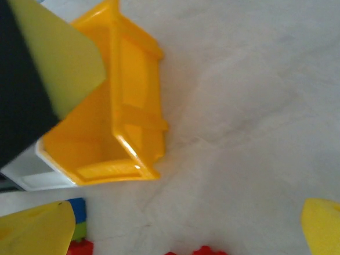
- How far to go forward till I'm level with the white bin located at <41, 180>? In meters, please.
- Projected onto the approach axis, the distance from the fingertips to the white bin located at <41, 180> comes to 0.171 meters.
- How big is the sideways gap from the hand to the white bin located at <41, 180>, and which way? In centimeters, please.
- For the fingers to line up with the white bin located at <41, 180>, the hand should shift 19.3 centimeters to the left.
